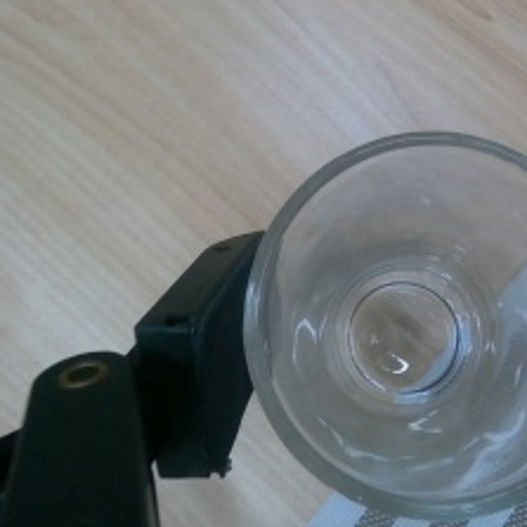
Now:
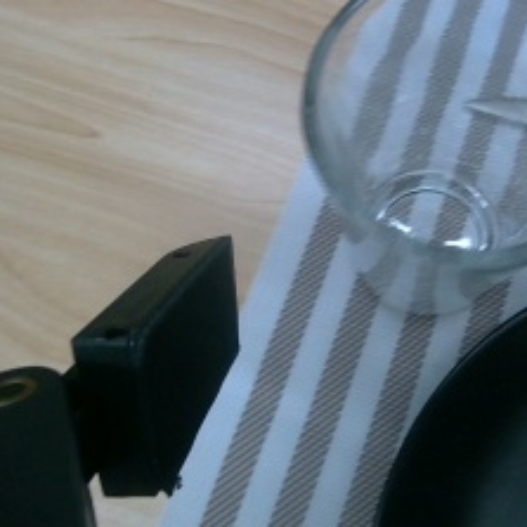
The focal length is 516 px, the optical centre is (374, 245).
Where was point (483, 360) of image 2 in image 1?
out of view
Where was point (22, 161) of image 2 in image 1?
[424, 14]
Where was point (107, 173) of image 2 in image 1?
[490, 51]
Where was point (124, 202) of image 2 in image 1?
[498, 78]
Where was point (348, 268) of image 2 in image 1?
out of view
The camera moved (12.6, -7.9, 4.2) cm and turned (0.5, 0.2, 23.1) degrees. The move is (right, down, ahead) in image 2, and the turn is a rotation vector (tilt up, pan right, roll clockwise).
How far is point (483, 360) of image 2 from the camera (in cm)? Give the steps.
In image 1: out of view, so can't triangulate
Depth by eye ≈ 16.5 cm
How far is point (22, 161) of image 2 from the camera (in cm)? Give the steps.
In image 1: (424, 14)
Lens distortion: small
With the camera's turn undone = (424, 14) rotated by (-0.5, -0.2, -23.1) degrees = (329, 19)
Shift in x = 329 − 22 = 307 px
Pixels from centre = 329 − 374 = -45 px
Depth = (focal length × move right − pixels from centre × move ahead) / shift = (516 × 12.6 − (-45) × 4.2) / 307 = (6501.6 − (-189)) / 307 = 6690.6 / 307 = 21.8 cm
